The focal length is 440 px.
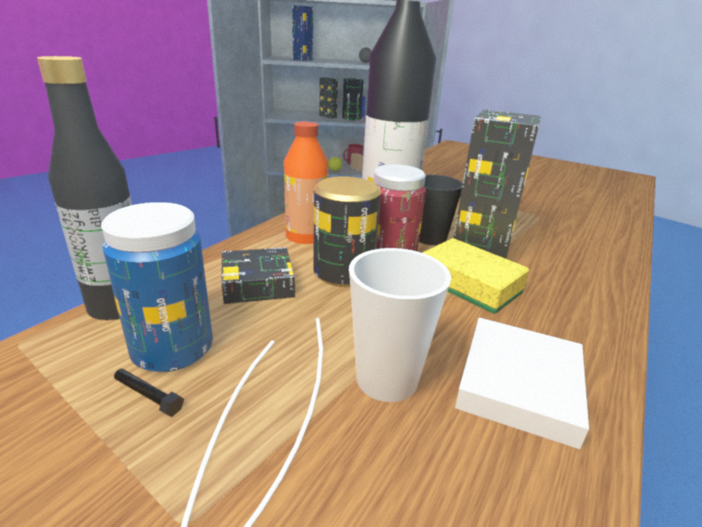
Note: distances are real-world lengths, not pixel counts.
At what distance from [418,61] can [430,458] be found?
458 millimetres

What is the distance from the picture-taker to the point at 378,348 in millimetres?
324

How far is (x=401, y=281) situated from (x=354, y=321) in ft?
0.19

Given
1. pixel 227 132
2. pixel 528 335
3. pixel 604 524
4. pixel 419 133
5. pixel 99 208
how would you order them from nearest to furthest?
1. pixel 604 524
2. pixel 99 208
3. pixel 528 335
4. pixel 419 133
5. pixel 227 132

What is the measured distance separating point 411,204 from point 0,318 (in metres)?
1.61

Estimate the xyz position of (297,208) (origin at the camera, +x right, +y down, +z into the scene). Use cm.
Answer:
(-7.0, -7.2, 57.5)

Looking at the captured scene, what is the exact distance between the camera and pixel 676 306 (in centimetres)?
177.3

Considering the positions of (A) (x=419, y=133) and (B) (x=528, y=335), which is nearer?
(B) (x=528, y=335)

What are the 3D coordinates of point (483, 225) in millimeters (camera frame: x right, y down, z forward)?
(165, -48, 548)

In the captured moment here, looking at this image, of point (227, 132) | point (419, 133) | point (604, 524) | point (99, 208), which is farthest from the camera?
point (227, 132)

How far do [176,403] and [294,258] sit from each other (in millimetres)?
263

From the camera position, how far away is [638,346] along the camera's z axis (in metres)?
0.43

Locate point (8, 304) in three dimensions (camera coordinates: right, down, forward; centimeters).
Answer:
(-121.8, 14.5, 156.1)

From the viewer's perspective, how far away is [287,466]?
0.29 meters

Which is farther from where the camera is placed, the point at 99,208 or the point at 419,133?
the point at 419,133

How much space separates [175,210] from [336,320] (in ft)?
0.62

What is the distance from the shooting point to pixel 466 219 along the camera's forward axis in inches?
21.78

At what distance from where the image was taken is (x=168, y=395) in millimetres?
328

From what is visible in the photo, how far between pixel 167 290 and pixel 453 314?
285 mm

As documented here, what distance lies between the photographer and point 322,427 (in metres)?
0.33

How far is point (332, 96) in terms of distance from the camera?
82.98 inches

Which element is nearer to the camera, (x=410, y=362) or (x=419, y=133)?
(x=410, y=362)

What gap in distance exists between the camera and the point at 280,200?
100.35 inches
